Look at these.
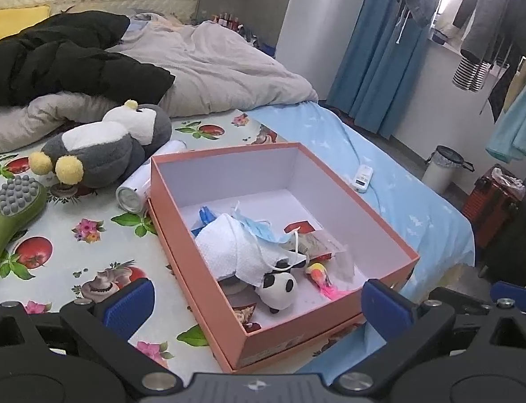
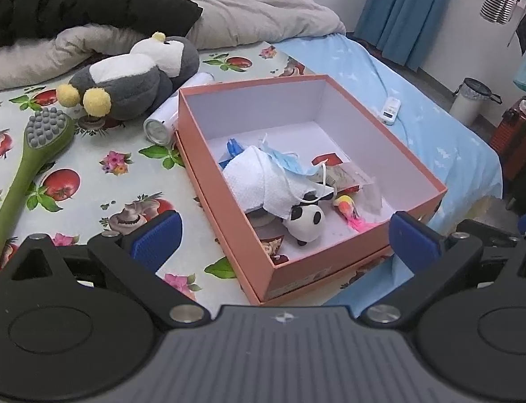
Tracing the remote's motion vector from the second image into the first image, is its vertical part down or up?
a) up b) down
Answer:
b
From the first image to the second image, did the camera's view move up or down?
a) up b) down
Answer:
b
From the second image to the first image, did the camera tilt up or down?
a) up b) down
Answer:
a
